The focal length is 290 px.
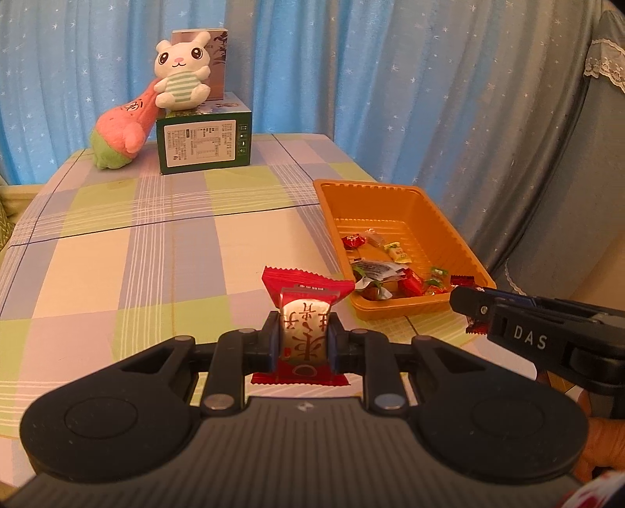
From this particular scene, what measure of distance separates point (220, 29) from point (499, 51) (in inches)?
36.96

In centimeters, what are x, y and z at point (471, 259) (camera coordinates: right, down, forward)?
(24.2, 1.8, 37.6)

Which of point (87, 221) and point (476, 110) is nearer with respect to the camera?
point (87, 221)

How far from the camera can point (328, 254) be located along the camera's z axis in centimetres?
44.6

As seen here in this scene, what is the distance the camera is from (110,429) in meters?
0.04

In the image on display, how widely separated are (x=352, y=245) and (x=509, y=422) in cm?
40.9

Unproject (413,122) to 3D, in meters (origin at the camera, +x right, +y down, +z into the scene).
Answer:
(0.380, -0.434, 0.905)

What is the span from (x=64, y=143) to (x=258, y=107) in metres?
0.82

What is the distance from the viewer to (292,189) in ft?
1.89

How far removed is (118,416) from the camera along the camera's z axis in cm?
4.7

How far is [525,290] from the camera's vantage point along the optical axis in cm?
100.3

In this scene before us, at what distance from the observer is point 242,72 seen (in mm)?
713

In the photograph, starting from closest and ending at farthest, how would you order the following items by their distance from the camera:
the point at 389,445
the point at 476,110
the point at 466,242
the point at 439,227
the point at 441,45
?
the point at 389,445 → the point at 439,227 → the point at 441,45 → the point at 476,110 → the point at 466,242

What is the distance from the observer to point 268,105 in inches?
34.69

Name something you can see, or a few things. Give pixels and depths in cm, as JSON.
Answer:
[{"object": "checked tablecloth", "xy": [156, 242], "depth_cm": 41.1}, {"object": "red-and-silver snack packet", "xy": [305, 324], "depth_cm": 13.3}, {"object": "green labelled box", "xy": [203, 143], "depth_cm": 56.1}]

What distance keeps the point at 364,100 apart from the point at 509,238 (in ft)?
3.11

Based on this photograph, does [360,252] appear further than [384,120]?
No

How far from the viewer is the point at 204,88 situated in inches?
19.61
